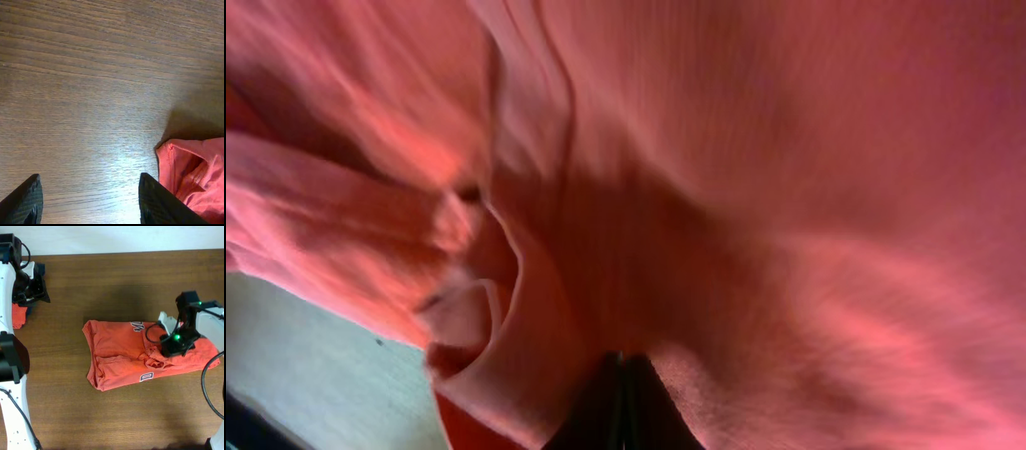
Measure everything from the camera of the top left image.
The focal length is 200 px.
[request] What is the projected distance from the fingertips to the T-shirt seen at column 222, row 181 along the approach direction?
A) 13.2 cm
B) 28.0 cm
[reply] A
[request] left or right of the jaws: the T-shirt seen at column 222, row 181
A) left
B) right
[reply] B
